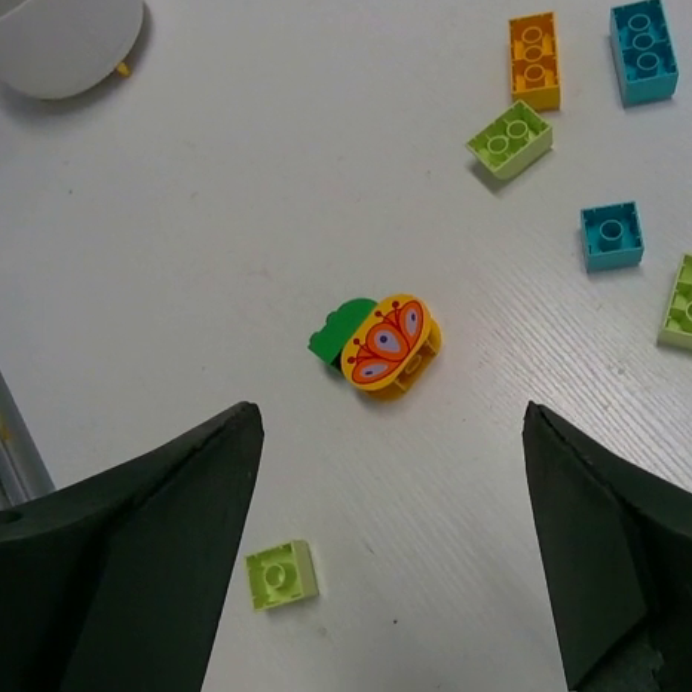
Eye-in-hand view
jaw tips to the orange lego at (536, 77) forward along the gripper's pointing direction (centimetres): 31.1
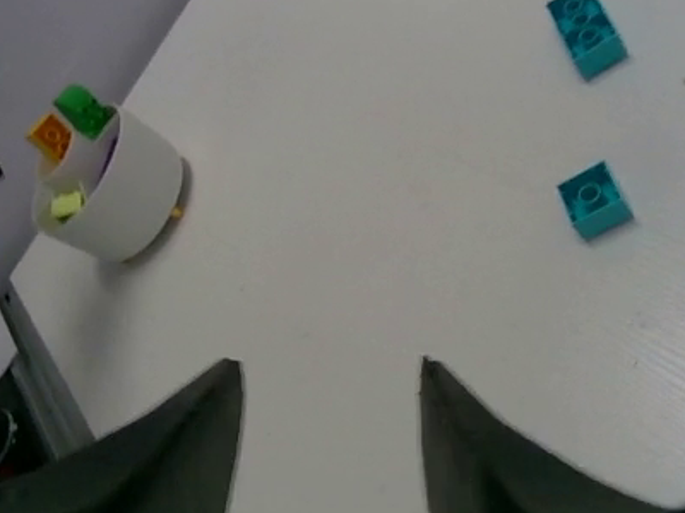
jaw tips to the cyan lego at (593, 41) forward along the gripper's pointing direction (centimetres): 32.1
